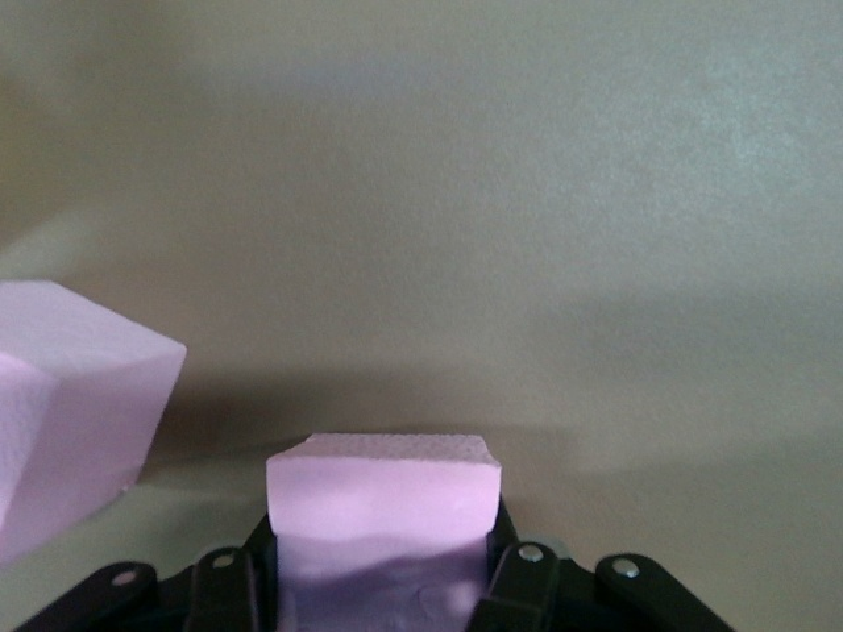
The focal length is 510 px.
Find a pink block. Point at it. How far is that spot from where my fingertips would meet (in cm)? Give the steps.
Where the fingertips would meet: pixel (391, 503), depth ≈ 16.4 cm
Pink block: pixel (382, 519), depth ≈ 12.6 cm
Forward = object depth − fingertip depth = 12.6 − 16.4 = -3.8 cm
Right of the fingertips ≈ 0.0 cm
Down from the fingertips ≈ -1.0 cm
Distance = √(forward² + right² + down²) = √((-3.8)² + 0.0² + (-1.0)²) = 3.9 cm
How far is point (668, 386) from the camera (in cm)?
17.4
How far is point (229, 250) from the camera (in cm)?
18.5
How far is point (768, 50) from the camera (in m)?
0.164
